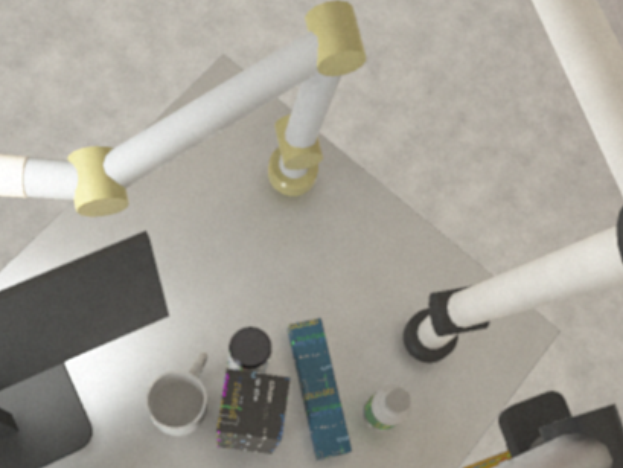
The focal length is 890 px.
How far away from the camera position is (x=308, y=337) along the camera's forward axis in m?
1.194

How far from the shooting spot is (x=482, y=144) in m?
2.166

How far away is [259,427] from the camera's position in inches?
38.62

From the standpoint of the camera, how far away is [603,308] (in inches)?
81.35

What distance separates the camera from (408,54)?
222.1 cm

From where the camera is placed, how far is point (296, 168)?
1207mm

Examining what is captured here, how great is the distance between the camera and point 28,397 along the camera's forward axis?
45.93 inches

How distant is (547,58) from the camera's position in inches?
88.90
